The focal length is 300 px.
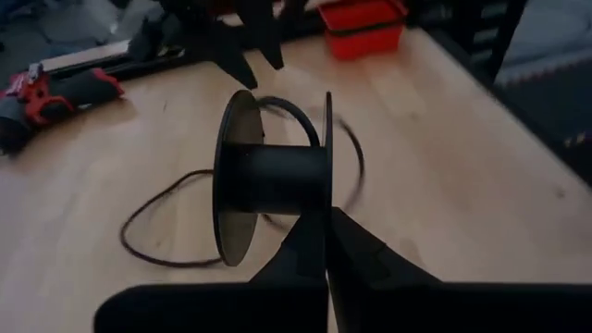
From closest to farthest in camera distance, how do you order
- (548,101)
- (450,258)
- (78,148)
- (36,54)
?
(450,258) → (78,148) → (548,101) → (36,54)

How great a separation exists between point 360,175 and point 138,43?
0.242 m

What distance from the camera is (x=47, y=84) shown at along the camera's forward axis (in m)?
0.464

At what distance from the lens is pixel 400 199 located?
27.8cm

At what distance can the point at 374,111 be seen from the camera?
0.366 metres

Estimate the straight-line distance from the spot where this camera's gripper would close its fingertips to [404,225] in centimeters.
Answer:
17.5

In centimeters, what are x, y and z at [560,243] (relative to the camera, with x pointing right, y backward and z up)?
(20.3, -23.0, -5.8)

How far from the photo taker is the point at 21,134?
428 millimetres

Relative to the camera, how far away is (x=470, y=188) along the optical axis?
0.275 m

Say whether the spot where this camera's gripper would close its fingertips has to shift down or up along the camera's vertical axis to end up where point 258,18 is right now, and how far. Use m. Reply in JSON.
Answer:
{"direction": "up", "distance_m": 0.133}

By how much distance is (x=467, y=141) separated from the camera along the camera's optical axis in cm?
31.2

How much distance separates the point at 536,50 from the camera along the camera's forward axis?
5.327 feet

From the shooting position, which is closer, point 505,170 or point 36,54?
point 505,170

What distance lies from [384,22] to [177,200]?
1.168 ft

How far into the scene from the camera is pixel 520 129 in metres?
0.309

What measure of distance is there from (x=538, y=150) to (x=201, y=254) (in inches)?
13.34

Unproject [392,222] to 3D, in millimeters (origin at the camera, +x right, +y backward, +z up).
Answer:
(84, -265, -47)

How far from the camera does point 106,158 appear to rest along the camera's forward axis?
0.389m

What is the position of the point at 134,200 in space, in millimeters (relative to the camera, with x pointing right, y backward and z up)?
(-182, -332, -35)

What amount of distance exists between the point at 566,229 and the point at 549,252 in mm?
28

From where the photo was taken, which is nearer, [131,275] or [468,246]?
[468,246]

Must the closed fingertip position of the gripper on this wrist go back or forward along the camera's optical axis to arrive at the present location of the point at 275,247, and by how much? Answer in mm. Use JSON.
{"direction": "forward", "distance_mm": 158}

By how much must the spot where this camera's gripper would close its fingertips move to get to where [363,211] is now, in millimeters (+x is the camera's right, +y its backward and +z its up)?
(51, -167, -20)

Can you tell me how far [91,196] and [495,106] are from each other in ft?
1.569

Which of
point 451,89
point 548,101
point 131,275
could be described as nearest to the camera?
point 131,275

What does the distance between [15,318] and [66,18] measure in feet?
12.278

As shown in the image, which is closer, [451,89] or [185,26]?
[185,26]
